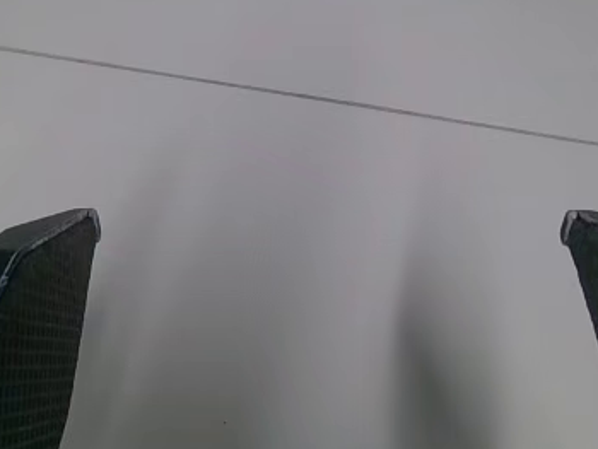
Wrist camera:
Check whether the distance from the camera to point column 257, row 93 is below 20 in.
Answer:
Yes.
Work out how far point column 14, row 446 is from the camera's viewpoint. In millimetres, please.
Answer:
68 mm.
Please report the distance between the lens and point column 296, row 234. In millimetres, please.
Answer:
188 mm.
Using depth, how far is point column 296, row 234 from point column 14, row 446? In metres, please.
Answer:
0.125 m.
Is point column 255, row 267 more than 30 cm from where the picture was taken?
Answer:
No.
